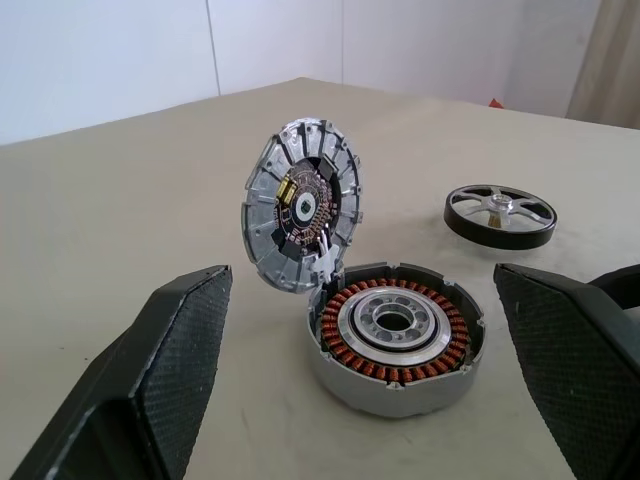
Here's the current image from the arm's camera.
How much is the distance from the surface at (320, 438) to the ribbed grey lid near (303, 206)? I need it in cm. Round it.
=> approx 11 cm
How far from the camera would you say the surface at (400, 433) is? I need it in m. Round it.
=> Maybe 0.18 m.
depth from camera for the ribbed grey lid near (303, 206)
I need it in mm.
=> It's roughly 208 mm from the lens.
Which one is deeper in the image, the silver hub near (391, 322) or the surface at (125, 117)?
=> It would be the surface at (125, 117).
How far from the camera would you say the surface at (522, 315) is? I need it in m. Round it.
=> I'd say 0.09 m.
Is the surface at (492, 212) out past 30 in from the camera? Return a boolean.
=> false
